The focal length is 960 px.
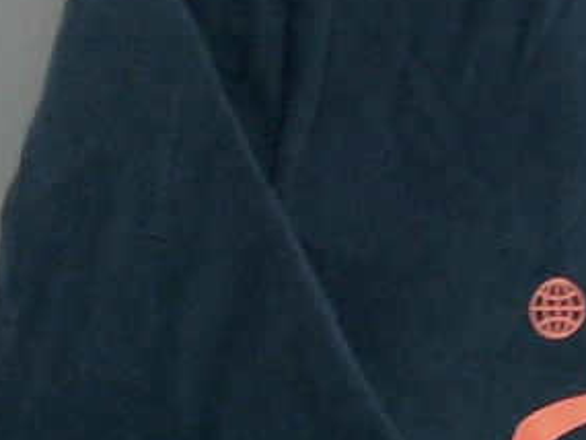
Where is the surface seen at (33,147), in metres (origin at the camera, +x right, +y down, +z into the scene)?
(-0.060, -0.017, 0.227)

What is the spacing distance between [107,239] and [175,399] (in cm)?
4.1

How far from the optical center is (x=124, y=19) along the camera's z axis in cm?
23.5

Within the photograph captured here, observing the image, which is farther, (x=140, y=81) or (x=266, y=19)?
(x=266, y=19)

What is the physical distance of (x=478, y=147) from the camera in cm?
28.4

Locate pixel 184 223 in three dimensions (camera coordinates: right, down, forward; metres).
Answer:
(-0.025, 0.001, 0.221)

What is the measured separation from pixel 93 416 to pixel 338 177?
0.331 ft

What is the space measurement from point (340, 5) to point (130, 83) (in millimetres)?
73

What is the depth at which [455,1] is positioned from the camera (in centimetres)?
28.4

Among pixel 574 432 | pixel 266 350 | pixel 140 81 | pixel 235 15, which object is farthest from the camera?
pixel 574 432

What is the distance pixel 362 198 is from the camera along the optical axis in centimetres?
27.4

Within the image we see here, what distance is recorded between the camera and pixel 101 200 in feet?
0.736

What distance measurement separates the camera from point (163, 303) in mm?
216

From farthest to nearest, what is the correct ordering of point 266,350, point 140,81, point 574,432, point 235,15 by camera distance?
1. point 574,432
2. point 235,15
3. point 140,81
4. point 266,350

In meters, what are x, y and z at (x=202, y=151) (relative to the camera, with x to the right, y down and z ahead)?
(-0.021, -0.016, 0.225)

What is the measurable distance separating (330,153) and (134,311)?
0.083m

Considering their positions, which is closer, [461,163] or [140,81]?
[140,81]

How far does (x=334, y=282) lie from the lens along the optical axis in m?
0.271

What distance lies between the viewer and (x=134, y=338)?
21.4 centimetres

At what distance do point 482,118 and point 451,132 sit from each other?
0.037ft

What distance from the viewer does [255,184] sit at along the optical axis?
0.220 m

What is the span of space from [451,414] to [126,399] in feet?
0.345

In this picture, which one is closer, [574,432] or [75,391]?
[75,391]
